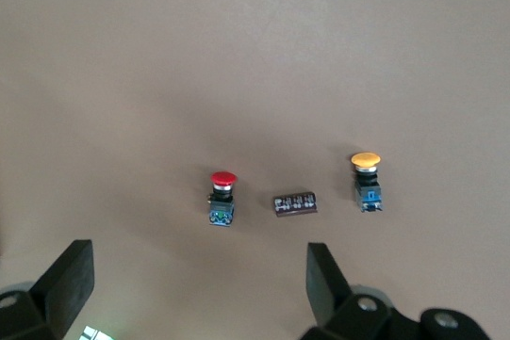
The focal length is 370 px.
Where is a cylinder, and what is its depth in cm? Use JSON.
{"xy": [295, 203], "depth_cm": 54.0}
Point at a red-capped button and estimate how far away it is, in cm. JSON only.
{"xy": [222, 199], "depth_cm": 55.0}
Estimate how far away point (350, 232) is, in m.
0.561
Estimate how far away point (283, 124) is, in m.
0.551
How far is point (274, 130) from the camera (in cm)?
55.4
